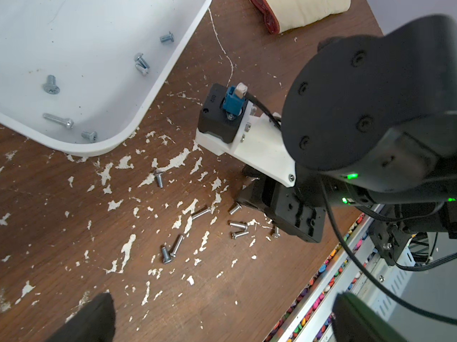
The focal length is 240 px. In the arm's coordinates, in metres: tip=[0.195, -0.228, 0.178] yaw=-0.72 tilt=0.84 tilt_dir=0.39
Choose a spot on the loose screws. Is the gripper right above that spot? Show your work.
Loose screws: at (166, 257)
Going straight down, the gripper lands at: (147, 265)
Gap right in the image ≈ 0.017 m
Gap up in the image ≈ 0.006 m
Image right, in the arm's axes = (cos(yaw), sin(yaw)) = (cos(-0.72), sin(-0.72)) = (0.752, -0.659)
Image up, in the arm's axes = (-sin(yaw), cos(yaw)) = (0.659, 0.752)
Move = gap right × image right + gap up × image up = 0.017 × (0.752, -0.659) + 0.006 × (0.659, 0.752) = (0.017, -0.007) m
Goal = tip + move = (0.195, -0.228) + (0.017, -0.007) = (0.212, -0.235) m
Distance to move = √(0.017² + (-0.007)²) = 0.018 m
Lined up (within 0.02 m)? 0.018 < 0.02, so yes
